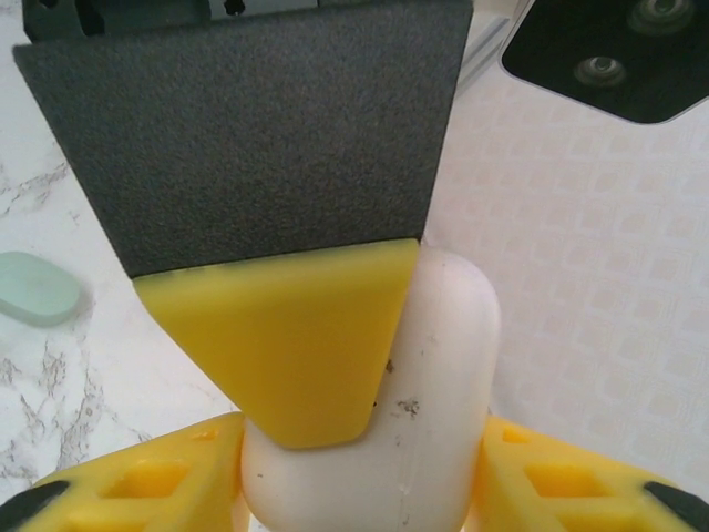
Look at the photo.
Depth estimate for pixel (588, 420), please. about 519 millimeters
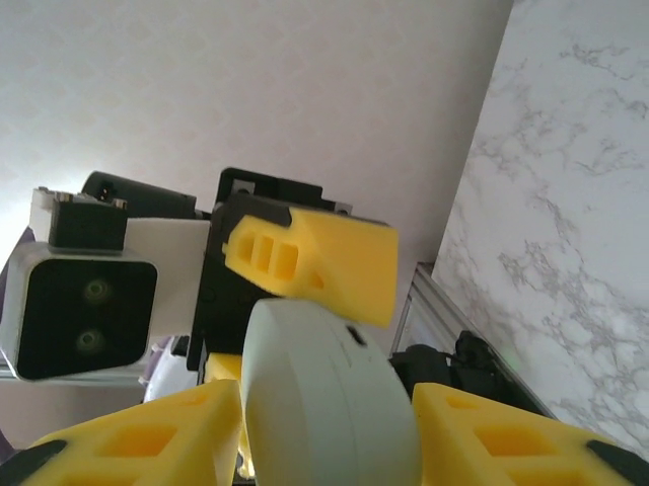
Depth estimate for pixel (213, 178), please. about 656 millimeters
